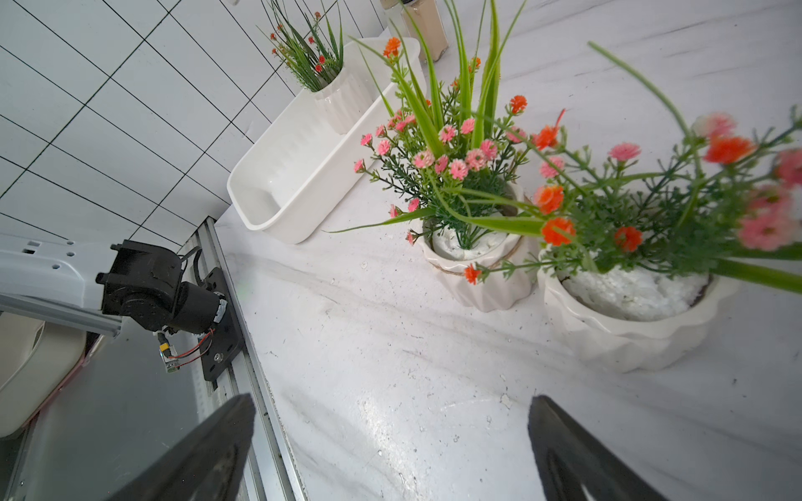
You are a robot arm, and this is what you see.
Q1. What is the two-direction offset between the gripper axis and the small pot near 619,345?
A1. 121 millimeters right, 21 millimeters down

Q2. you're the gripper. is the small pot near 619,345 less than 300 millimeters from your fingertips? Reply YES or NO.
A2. YES

